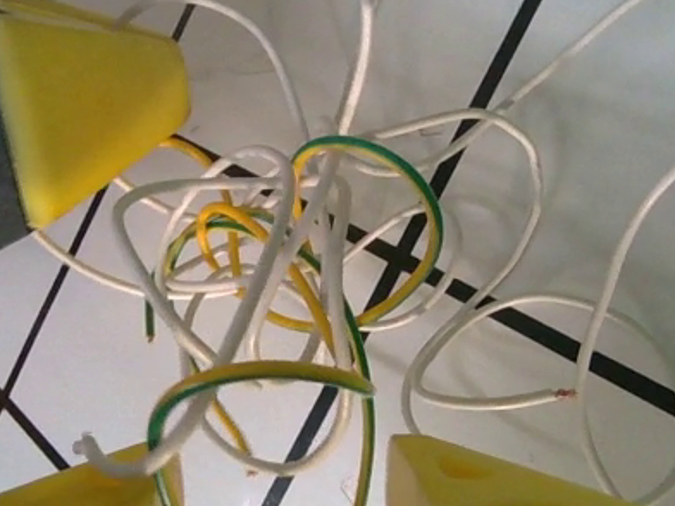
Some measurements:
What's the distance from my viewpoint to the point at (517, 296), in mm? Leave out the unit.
144
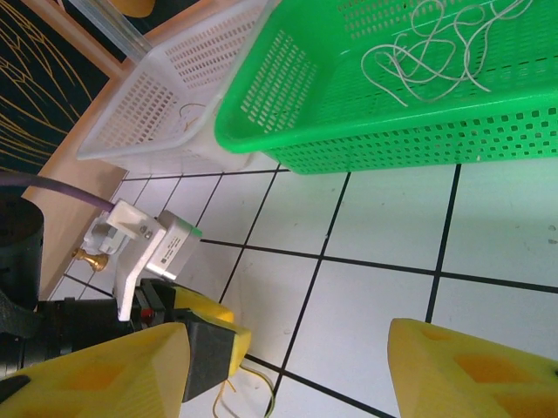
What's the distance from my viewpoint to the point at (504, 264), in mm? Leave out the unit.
223
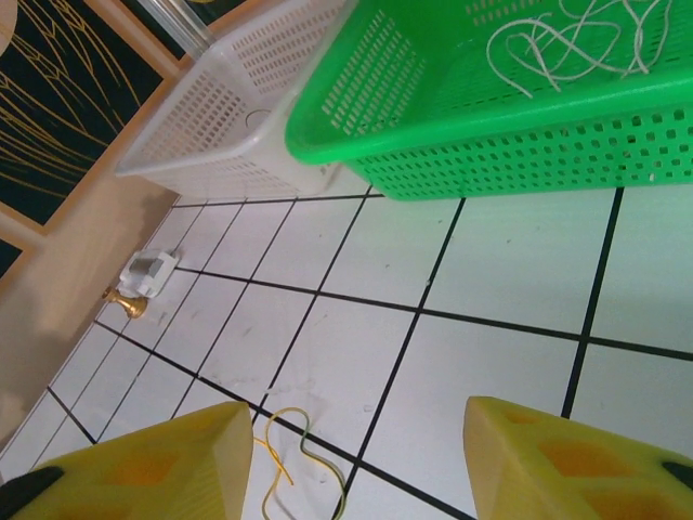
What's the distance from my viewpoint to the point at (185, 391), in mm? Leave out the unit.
382
